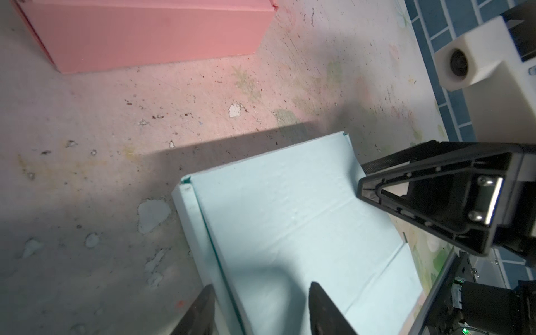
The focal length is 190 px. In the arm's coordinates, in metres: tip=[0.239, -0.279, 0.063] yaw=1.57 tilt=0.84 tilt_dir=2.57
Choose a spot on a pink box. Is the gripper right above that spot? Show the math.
Pink box: at (92, 35)
Spot straight below the gripper: (259, 292)
Error right in the image: about -0.085 m
Error up in the image: about 0.122 m
Image right, in the arm's axes = (cos(yaw), sin(yaw)) = (cos(1.57), sin(1.57)) = (0.001, 1.000)
Image up, in the arm's axes = (-sin(yaw), cos(yaw)) = (-1.000, 0.001)
Move = error right * image right + error up * image up = -0.085 * (0.001, 1.000) + 0.122 * (-1.000, 0.001) = (-0.122, -0.085) m
Goal = tip + move = (0.239, -0.279) + (-0.122, -0.085) = (0.117, -0.364) m
Distance to move = sqrt((-0.122)^2 + (-0.085)^2) = 0.149 m
Lined up (within 0.02 m)? 0.149 >= 0.02, so no
